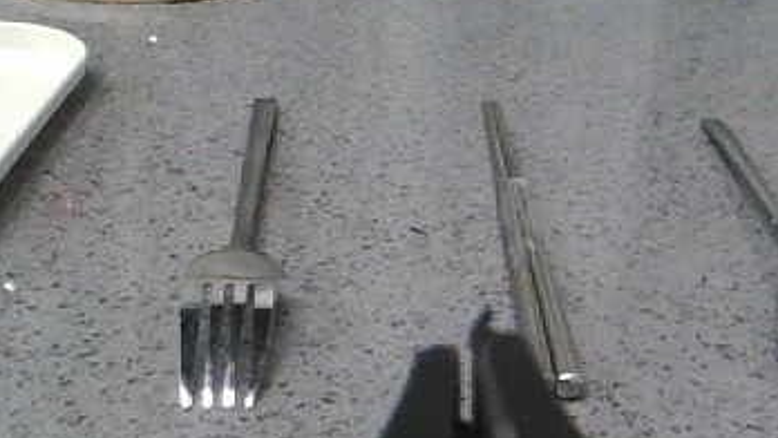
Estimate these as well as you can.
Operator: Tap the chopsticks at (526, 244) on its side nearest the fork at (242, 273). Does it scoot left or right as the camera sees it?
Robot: right
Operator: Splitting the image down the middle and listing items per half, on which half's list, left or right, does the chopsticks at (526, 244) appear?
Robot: right
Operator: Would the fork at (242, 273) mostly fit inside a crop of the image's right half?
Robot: no
